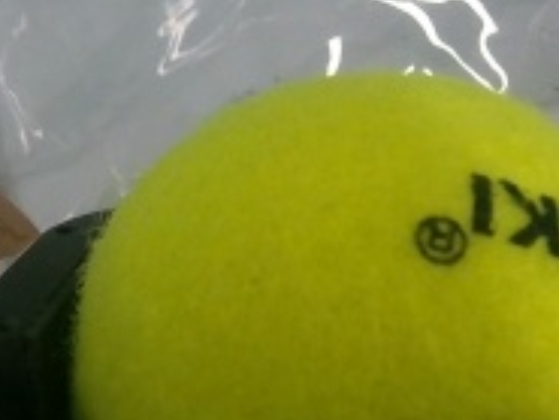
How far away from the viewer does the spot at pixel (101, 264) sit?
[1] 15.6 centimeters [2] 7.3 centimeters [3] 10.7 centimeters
2
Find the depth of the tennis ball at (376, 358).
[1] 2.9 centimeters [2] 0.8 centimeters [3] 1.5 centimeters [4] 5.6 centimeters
4
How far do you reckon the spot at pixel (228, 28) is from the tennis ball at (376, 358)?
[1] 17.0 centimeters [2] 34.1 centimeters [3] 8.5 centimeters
1
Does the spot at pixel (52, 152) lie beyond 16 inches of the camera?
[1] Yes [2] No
2
